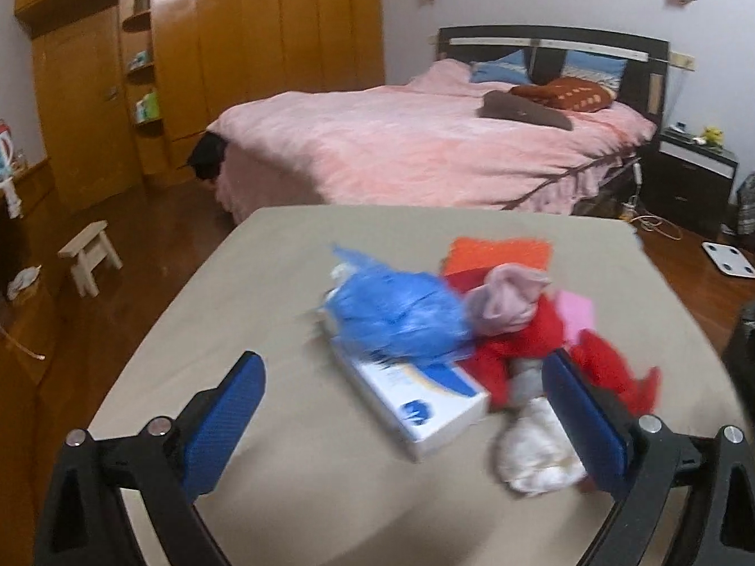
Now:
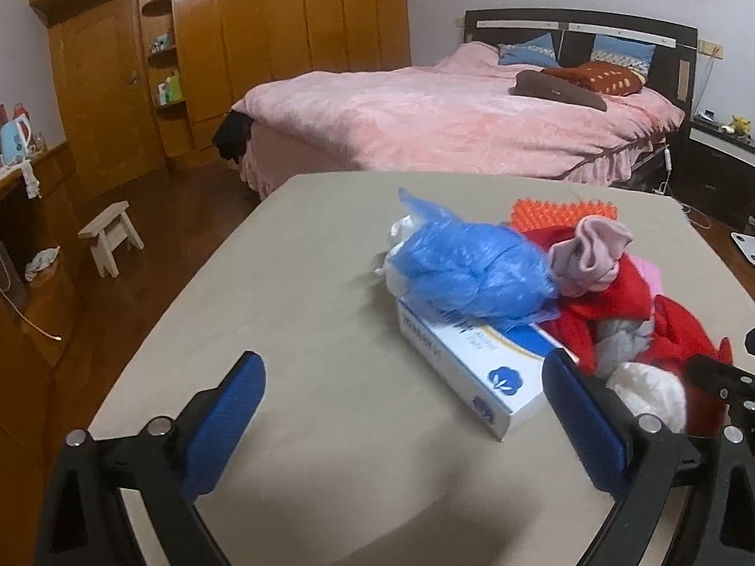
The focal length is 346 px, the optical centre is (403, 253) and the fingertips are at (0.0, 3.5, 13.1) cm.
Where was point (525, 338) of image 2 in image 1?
[441, 374]
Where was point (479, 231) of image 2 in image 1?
[398, 281]
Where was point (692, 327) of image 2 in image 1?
[612, 361]
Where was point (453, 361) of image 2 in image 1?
[374, 395]
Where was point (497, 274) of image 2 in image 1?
[410, 321]
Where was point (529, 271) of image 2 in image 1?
[443, 316]
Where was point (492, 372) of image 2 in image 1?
[405, 405]
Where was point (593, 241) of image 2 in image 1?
[502, 290]
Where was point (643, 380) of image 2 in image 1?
[547, 416]
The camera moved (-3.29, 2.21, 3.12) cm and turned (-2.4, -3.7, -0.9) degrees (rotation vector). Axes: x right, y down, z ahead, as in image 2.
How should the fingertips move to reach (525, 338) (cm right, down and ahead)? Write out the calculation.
Same point in image 1: (441, 374)
Lens distortion: too large to triangulate
Depth ≈ 18.3 cm
Right of the camera ≈ 6.9 cm
Down from the camera ≈ 4.8 cm
From the fingertips = (right, down, depth) - fingertips = (6.9, 4.8, 18.3) - (0.0, 3.5, 13.1) = (6.9, 1.3, 5.2) cm
Would closing now pinch that exact spot? no
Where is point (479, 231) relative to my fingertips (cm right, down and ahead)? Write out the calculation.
Same point in image 1: (398, 281)
Lens distortion: small
Corrected for the turn = (398, 281) rotated by (2.4, 3.7, 0.9) degrees = (420, 267)
Parallax in x = 420 - 479 = -59 px
Pixels from centre = 420 - 403 = 17 px
Depth = (focal length × move right - pixels from centre × move ahead) / parallax = (346 × (-3.29) - 17 × 3.12) / (-59) = (-1138.34 - 53.04) / (-59) = -1191.38 / (-59) = 20.2 cm
Right of the camera = (x - centre x) × depth / focal length = (479 - 403) × 20.2 / 346 = 4.4 cm
Down from the camera = (y - centre y) × depth / focal length = (231 - 253) × 20.2 / 346 = -1.3 cm
From the fingertips = (right, down, depth) - fingertips = (4.4, -1.3, 20.2) - (0.0, 3.5, 13.1) = (4.4, -4.8, 7.1) cm
Would closing now pinch that exact spot? no
